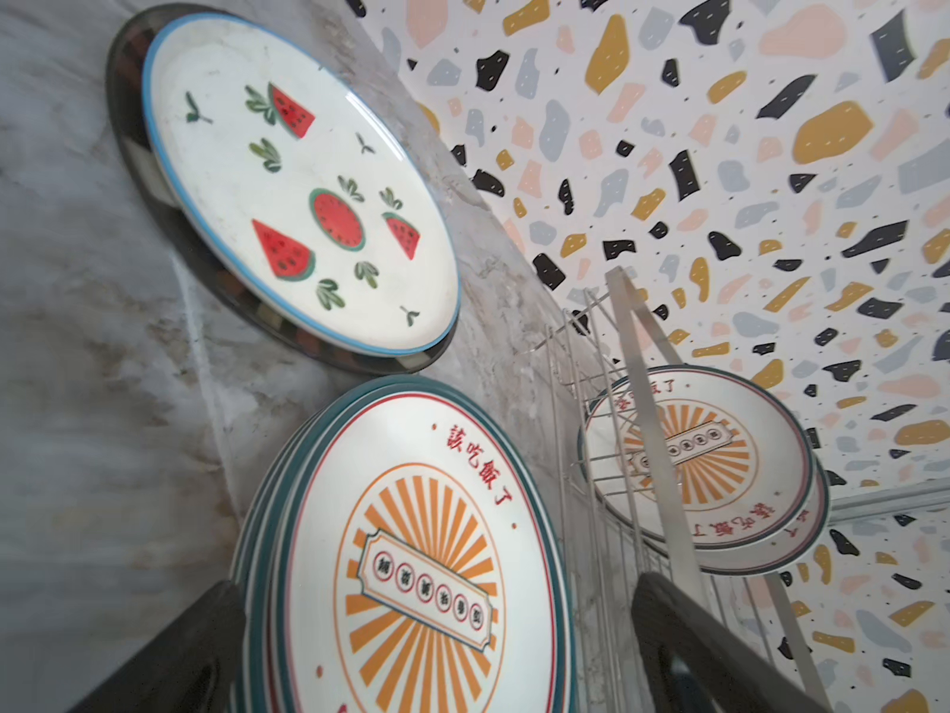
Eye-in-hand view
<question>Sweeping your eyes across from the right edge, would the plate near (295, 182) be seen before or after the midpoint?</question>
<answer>after</answer>
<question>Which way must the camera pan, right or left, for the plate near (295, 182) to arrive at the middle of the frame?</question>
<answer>left</answer>
